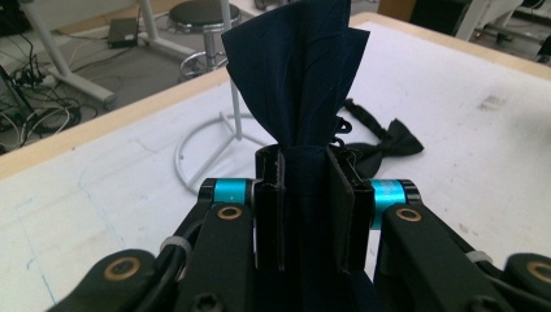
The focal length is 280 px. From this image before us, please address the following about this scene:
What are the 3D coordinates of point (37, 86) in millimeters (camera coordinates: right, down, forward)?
(-1306, -380, 1530)

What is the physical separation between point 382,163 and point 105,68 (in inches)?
75.50

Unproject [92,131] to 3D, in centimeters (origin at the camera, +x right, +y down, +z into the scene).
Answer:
(-23.5, -3.1, 36.1)

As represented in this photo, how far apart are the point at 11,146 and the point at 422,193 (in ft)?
5.173

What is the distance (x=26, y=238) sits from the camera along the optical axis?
23.7cm

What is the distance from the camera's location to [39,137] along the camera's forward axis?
4.160 ft

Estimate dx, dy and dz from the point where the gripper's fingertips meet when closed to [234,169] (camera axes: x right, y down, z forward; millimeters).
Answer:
(-53, 7, 184)

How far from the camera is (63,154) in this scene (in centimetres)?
30.5

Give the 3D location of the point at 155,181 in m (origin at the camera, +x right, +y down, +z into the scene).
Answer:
(-0.121, 0.026, 0.283)

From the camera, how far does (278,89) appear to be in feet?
0.255

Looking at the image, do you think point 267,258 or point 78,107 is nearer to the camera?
point 267,258

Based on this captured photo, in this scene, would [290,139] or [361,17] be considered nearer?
[290,139]

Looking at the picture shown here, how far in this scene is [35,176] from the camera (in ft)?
0.930

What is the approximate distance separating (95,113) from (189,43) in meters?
0.842

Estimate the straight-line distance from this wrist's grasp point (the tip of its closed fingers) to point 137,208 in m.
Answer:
0.205

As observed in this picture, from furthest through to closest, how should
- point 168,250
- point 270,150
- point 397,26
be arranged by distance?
point 397,26
point 270,150
point 168,250

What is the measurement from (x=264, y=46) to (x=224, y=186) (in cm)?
4.3

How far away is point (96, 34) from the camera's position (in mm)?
2060

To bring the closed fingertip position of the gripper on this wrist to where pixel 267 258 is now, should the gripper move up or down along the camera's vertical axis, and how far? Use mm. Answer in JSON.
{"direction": "down", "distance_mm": 21}

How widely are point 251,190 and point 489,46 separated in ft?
8.493

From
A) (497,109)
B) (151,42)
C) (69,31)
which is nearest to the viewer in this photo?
(497,109)

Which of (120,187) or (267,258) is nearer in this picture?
(267,258)

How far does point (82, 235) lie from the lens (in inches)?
9.43

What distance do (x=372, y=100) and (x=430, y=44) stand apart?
0.249 m

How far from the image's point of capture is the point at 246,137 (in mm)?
332

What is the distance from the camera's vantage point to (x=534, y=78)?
0.448 metres

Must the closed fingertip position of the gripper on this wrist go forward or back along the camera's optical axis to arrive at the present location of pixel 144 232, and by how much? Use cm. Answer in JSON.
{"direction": "forward", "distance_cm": 13.0}
